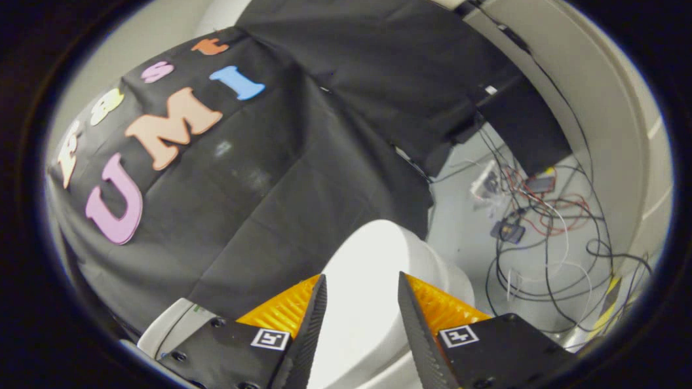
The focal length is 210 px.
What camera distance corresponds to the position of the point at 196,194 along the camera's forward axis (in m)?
0.578

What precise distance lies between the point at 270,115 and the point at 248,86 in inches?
8.63

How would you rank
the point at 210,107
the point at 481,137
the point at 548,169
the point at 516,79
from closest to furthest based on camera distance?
the point at 516,79
the point at 548,169
the point at 210,107
the point at 481,137

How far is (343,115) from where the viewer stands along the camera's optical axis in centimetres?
98.0

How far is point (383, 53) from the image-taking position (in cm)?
85.4

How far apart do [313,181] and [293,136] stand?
0.234 metres

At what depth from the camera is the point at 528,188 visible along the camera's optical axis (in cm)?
47.6

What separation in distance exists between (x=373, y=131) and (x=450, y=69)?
22.21 inches

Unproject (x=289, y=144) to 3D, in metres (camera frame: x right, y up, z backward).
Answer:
(-0.225, 0.226, -0.811)

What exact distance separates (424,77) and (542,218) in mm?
918

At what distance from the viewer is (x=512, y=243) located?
0.452 meters

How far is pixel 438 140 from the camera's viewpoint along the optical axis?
3.507 feet

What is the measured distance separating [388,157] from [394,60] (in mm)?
593

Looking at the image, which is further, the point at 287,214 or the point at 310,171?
the point at 310,171

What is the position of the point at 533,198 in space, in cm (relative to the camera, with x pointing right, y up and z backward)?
(53.7, -1.2, -44.3)

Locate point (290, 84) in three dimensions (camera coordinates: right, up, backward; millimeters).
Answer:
(-286, 620, -904)

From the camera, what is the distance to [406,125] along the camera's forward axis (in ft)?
3.402

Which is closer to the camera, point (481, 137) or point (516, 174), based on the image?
point (516, 174)

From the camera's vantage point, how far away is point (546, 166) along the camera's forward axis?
41.2cm

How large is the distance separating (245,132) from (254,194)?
28.2 centimetres

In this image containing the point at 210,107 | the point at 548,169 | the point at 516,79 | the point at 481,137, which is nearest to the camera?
the point at 516,79

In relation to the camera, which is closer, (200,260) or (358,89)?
(200,260)

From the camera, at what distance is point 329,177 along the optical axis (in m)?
0.855
